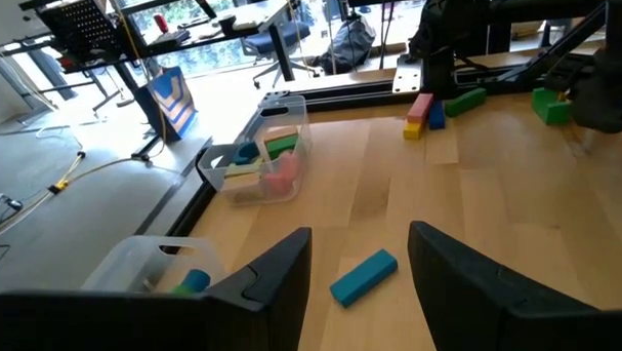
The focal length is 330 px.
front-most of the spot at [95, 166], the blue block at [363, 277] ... The blue block at [363, 277].
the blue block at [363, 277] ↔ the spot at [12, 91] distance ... 526.3 cm.
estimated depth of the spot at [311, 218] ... 46.0 cm.
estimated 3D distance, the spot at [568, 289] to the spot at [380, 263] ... 17.4 cm.
